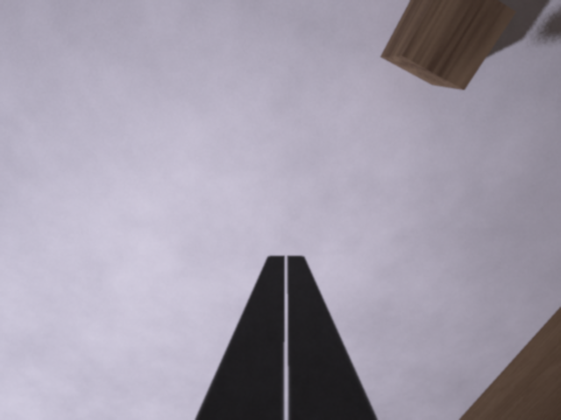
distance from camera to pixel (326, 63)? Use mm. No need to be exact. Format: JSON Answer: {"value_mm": 178}
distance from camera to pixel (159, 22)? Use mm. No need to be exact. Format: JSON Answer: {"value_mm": 170}
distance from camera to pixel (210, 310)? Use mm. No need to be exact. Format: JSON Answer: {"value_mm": 253}
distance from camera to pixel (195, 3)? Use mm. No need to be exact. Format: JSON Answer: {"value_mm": 166}
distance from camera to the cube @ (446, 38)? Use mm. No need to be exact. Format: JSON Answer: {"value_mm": 142}
